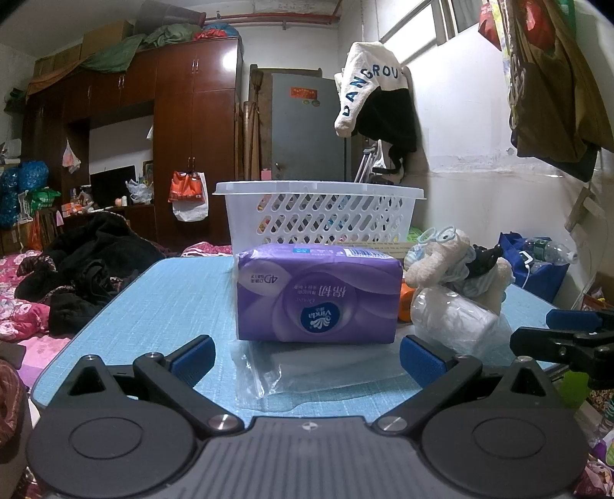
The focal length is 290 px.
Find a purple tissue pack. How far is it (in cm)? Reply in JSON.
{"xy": [318, 293], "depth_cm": 19.6}
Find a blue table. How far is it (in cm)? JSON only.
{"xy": [161, 307], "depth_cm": 28.3}
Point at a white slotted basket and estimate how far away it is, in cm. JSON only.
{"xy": [320, 214], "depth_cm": 33.2}
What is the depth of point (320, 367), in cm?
19.5
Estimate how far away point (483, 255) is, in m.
0.212
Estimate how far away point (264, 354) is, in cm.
20.9
